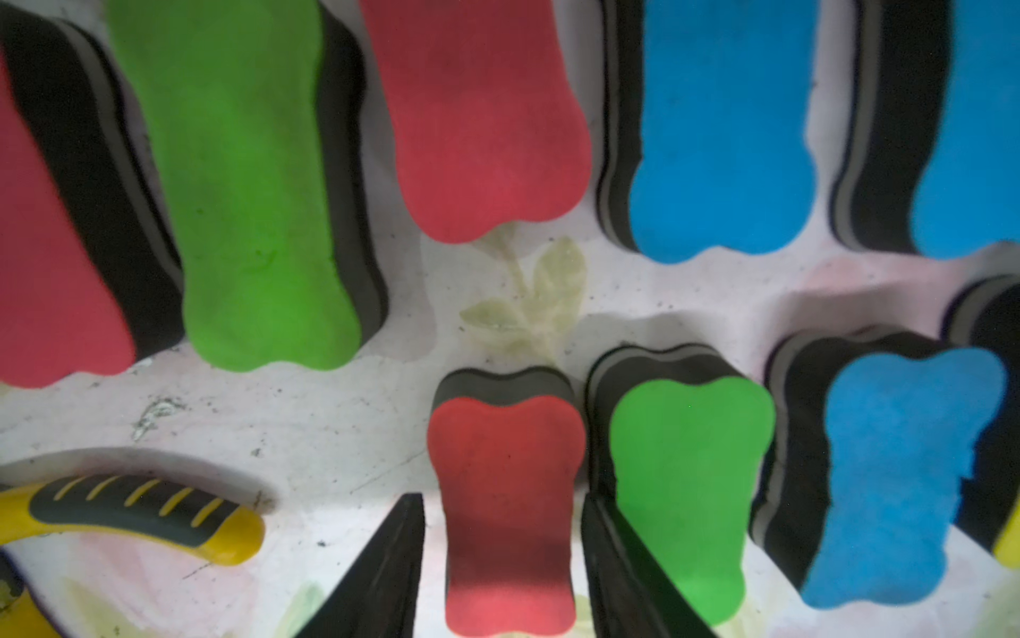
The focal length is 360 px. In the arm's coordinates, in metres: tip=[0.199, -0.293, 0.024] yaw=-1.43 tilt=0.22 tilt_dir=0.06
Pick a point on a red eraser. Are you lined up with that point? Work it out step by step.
Red eraser: pixel (506, 442)
Spot straight below the gripper: (503, 513)
Gap right in the image ~ 0.000 m
Gap up in the image ~ 0.023 m
Image right, in the arm's axes = (cos(yaw), sin(yaw)) = (cos(-1.43), sin(-1.43)) = (0.140, -0.990)
Image up, in the arm's axes = (-sin(yaw), cos(yaw)) = (0.990, 0.140)
Move = gap right * image right + gap up * image up = 0.000 * (0.140, -0.990) + 0.023 * (0.990, 0.140) = (0.023, 0.003) m
New position = tip + move = (0.199, -0.293) + (0.023, 0.003) = (0.222, -0.290) m
Distance to move = sqrt(0.023**2 + 0.003**2) = 0.023 m
Lined up (within 0.02 m)? 0.023 >= 0.02, so no
